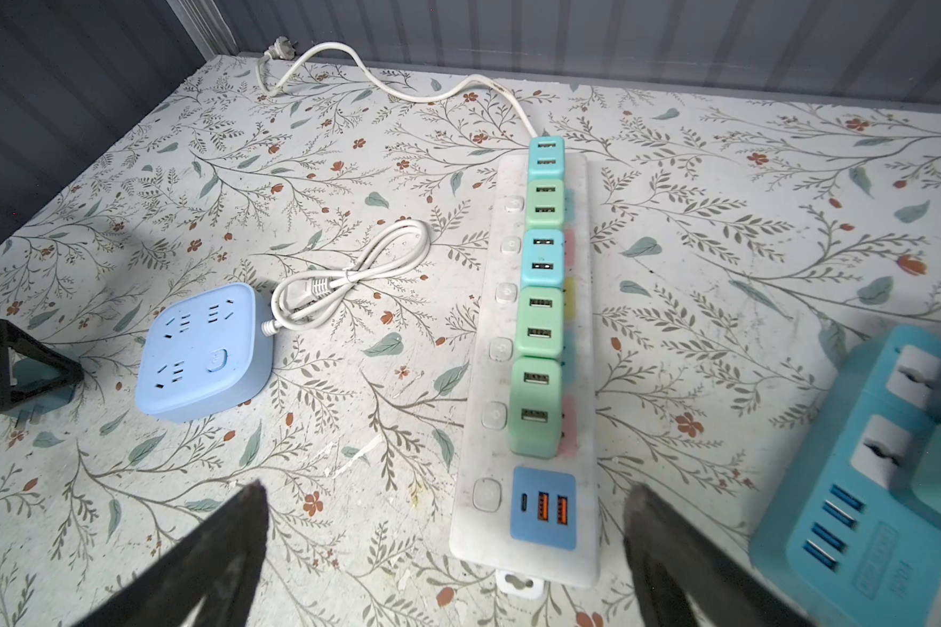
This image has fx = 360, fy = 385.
(1) Which horizontal way, in image terms, does the teal socket cube at pixel <867, 486> need to be moved to align with the gripper?
Solution: Left.
(2) Which lies at a smaller distance from the gripper's fingertips, the blue square socket block at pixel <205, 353> or the white power strip?
Solution: The white power strip.
(3) Toward the teal socket cube at pixel <867, 486>: does the blue square socket block at pixel <205, 353> go closer to the camera or farther from the camera?
Solution: Closer.
(4) On screen, is the teal socket cube at pixel <867, 486> positioned down or up compared with the blue square socket block at pixel <205, 353>?
Solution: Down.
